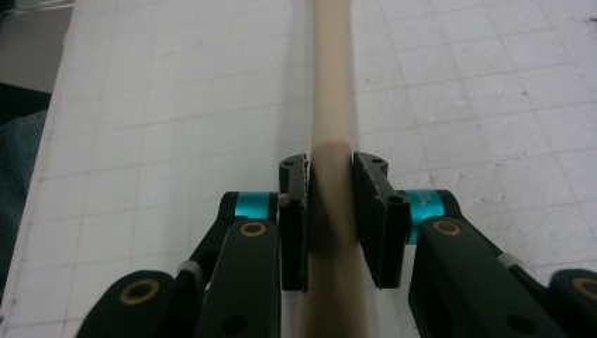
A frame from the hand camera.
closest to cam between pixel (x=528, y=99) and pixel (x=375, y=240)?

pixel (x=375, y=240)

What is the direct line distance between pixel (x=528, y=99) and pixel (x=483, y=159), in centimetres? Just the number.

3.5

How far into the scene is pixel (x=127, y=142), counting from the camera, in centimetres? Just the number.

13.8

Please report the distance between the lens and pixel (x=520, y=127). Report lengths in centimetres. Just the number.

12.2

